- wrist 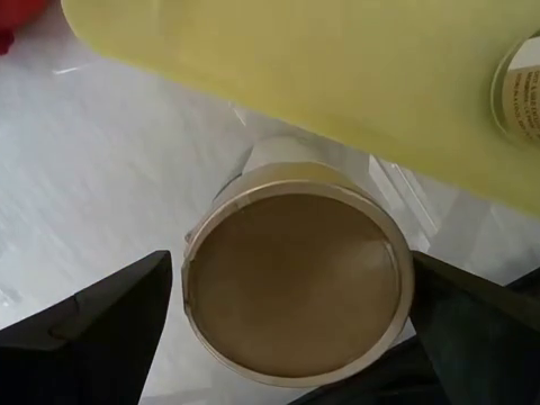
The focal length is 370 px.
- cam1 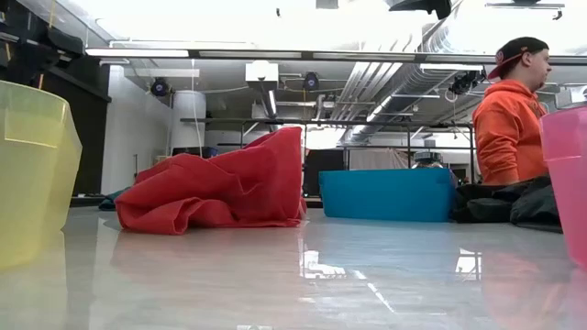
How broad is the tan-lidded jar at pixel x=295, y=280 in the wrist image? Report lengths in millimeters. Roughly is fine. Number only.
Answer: 56
